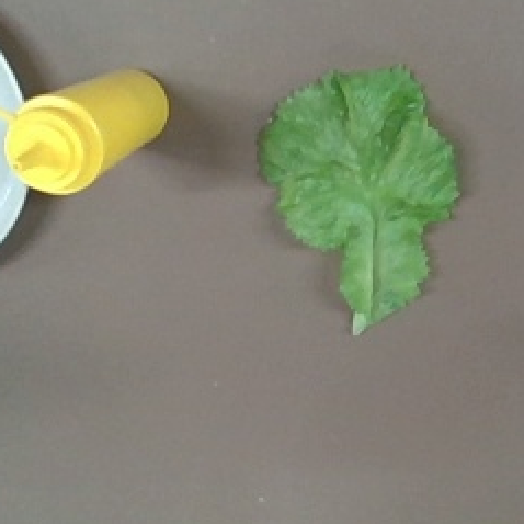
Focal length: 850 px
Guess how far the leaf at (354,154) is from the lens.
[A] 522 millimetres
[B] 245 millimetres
A
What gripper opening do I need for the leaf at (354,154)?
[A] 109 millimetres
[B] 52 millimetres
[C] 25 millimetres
A
